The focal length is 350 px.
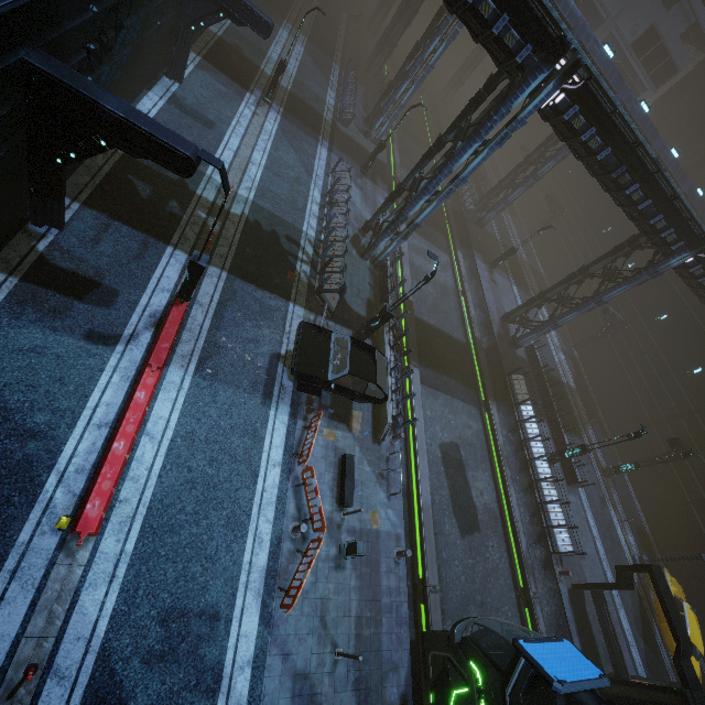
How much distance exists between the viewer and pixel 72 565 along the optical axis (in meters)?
7.81

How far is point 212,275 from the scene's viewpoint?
13.7 metres

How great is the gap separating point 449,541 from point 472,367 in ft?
38.7

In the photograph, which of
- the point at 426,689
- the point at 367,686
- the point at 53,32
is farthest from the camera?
the point at 426,689

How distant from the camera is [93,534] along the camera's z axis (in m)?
7.99

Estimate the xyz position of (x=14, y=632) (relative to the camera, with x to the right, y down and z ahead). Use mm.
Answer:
(-6660, 5530, 6953)

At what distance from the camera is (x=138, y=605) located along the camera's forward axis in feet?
26.7

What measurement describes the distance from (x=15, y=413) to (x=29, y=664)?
204 inches

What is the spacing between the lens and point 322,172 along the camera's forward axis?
22.3 metres

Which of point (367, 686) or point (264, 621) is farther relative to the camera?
point (367, 686)

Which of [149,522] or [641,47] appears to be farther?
[641,47]

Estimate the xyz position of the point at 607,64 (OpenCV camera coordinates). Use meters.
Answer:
(17.72, -20.02, 24.50)

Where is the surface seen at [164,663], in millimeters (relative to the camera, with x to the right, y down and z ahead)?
(-4242, 7028, 7961)

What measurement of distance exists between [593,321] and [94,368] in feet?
133

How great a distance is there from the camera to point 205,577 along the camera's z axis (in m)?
9.13

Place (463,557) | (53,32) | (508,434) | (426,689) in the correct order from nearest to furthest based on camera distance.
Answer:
(53,32) < (426,689) < (463,557) < (508,434)

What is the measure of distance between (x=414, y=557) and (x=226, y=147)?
21017mm

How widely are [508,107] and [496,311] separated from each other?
16.7 m

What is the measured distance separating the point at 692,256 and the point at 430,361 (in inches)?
606

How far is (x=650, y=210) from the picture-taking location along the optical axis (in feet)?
57.1

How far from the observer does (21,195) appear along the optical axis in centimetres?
1001

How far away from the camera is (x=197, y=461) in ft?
33.8

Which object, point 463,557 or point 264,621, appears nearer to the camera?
point 264,621
